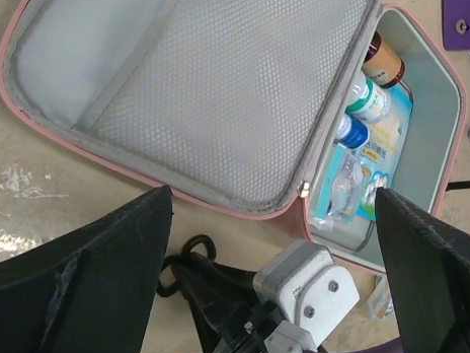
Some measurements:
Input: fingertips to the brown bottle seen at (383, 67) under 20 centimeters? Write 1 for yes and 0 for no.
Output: 0
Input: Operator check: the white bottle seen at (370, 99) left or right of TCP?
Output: Right.
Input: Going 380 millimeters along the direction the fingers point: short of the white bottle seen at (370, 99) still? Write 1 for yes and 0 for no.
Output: 0
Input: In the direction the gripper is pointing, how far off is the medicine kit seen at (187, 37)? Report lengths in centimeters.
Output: 15.2 centimeters.
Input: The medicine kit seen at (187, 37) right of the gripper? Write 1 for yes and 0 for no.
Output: 0
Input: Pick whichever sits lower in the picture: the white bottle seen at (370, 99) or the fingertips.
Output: The fingertips.
